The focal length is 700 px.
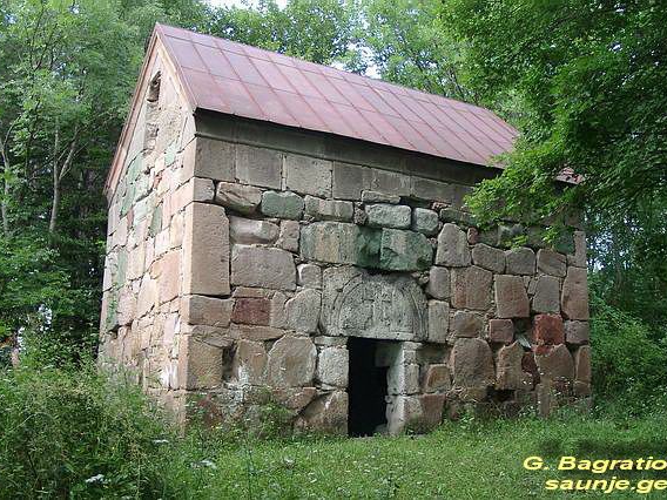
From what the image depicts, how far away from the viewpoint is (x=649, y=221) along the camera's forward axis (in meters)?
6.32

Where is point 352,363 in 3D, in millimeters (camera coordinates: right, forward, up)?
(261, 9458, -1530)

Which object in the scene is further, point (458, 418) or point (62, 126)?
point (62, 126)

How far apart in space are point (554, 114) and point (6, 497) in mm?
4532

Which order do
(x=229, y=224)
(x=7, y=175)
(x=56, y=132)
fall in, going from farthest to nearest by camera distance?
(x=56, y=132), (x=229, y=224), (x=7, y=175)

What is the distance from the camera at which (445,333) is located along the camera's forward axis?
25.3ft

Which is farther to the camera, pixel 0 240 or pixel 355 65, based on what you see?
pixel 355 65

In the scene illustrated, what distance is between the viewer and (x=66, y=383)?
4.64m

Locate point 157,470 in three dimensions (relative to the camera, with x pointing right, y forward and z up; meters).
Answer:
(-1.04, 4.13, -1.30)

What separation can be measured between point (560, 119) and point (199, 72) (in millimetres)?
3943

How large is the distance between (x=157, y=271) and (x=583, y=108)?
4.61m

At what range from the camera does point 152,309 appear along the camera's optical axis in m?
7.61

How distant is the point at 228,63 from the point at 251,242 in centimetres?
252

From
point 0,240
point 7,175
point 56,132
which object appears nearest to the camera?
point 7,175

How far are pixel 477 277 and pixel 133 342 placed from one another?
13.6ft

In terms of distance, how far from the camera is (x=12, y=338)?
9.82 m

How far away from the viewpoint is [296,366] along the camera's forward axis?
22.3ft

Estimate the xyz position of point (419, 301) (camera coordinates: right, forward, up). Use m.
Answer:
(0.94, 7.63, -0.56)

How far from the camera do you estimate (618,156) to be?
5.43 metres

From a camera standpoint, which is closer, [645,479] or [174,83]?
[645,479]

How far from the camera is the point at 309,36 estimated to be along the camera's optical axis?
21.6m

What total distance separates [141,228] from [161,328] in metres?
1.73

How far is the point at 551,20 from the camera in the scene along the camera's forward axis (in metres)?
5.32
